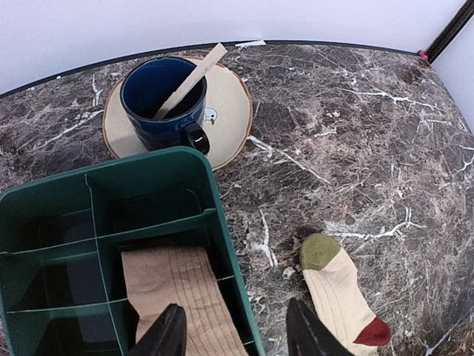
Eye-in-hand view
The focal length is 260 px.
**Question:** Hey, quick one: is the sock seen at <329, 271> or the green tray seen at <68, 222> farther from the gripper's fingertips?
**Answer:** The green tray.

**Question:** Looking across the image horizontally, which side of the blue cup are the gripper fingers on?
**Answer:** Right.

**Question:** Is it true that advancing the gripper 20 centimeters would make its fingertips overshoot the beige saucer seen at <227, 115>?
**Answer:** No.

**Question:** Measured against the beige saucer seen at <227, 115>, does the sock sit left or right in the frame?
**Answer:** Right.

**Question:** If the gripper has to get away from the beige saucer seen at <227, 115>, which way should it move vertically in the image, down or up?
**Answer:** Down.

**Question:** To reach the green tray seen at <68, 222>, which vertical direction in the picture must the blue cup travel?
**Answer:** Down.

